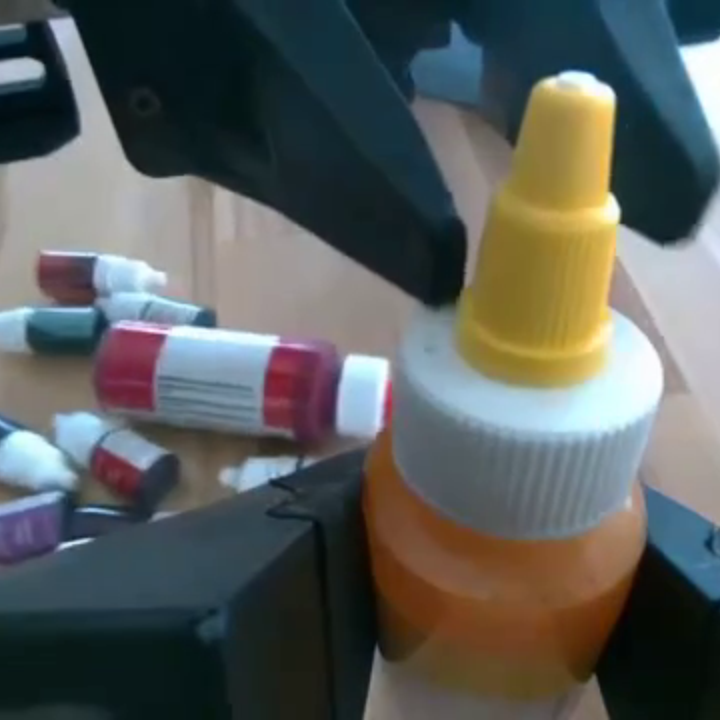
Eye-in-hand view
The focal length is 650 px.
Q1. Which vertical rule-of-thirds line is the yellow cap at (535,319) farther from: left or right? Answer in JSON.
A1. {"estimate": "left"}

Q2. Which vertical rule-of-thirds line is the yellow cap at (535,319) nearer to: left or right? Answer in JSON.
A2. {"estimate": "right"}

Q3. Is the strip of image to the left of the orange bottle at (503,501) wider than the strip to its right? Answer in JSON.
A3. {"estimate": "yes"}

Q4. To set a cup down right next to the orange bottle at (503,501), which side of the image should it go on, left or right? Answer in JSON.
A4. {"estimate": "right"}

